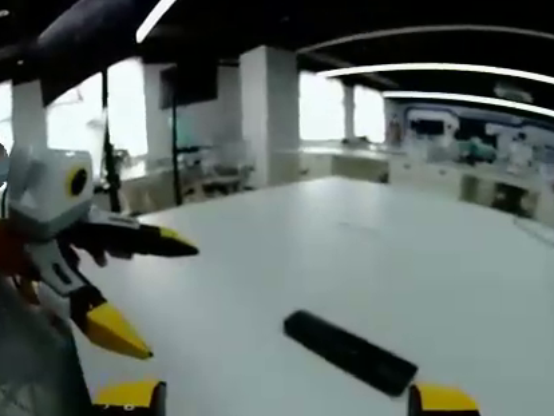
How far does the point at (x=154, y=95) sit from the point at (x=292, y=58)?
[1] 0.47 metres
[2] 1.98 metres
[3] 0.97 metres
2
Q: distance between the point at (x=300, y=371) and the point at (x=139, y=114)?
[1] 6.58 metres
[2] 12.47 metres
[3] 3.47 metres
3
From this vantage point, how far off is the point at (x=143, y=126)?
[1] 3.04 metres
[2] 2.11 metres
1
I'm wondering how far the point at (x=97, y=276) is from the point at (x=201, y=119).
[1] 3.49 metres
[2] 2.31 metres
1
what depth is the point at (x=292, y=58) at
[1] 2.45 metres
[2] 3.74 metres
2
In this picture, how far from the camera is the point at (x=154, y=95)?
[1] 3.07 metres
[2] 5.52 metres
1
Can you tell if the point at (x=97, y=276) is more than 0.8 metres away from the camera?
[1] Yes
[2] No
2
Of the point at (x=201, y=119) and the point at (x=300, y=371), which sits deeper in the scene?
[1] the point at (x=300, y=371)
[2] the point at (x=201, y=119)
2
